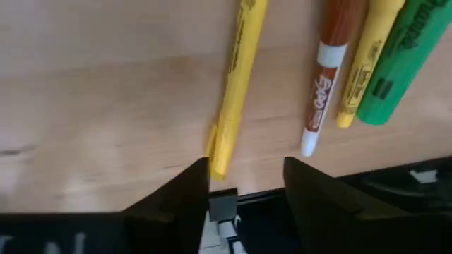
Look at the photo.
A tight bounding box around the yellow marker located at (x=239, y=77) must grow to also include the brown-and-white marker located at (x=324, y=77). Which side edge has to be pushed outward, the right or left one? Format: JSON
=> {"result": "right"}
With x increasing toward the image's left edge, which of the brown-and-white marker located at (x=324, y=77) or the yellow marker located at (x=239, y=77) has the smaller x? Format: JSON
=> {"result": "the brown-and-white marker"}
